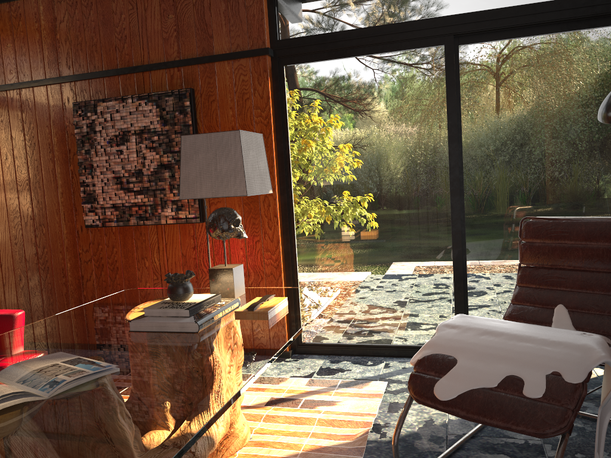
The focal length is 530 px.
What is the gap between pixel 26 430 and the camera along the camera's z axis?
116 centimetres

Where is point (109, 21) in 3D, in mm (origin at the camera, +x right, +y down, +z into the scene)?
(-1318, -1394, 3559)

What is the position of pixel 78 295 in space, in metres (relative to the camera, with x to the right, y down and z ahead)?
(-1.66, 0.49, 3.86)

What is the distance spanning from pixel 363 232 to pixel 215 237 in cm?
122

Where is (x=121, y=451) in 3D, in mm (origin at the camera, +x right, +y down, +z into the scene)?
(-361, 436, 1039)

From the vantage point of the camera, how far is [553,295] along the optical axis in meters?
2.49

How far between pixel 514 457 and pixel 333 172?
188cm

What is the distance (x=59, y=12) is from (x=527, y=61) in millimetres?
3072

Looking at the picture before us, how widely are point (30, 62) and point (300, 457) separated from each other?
328cm

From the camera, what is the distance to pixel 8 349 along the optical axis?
179 cm

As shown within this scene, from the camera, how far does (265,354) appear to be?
1568mm

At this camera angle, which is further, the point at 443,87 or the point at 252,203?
the point at 252,203

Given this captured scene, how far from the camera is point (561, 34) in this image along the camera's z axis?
9.63ft

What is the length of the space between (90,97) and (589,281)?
325 centimetres

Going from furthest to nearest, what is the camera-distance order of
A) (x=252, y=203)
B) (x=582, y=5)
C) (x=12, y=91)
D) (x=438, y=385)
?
(x=12, y=91)
(x=252, y=203)
(x=582, y=5)
(x=438, y=385)

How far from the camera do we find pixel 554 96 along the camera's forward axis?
117 inches

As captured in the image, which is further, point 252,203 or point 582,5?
point 252,203

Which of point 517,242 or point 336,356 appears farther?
point 336,356

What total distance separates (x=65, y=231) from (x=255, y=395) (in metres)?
1.97

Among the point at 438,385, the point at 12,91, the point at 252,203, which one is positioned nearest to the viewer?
the point at 438,385

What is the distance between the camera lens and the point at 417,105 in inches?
124

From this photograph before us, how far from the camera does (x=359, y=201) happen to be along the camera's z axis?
3.30 metres

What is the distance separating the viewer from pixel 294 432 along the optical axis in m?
2.41
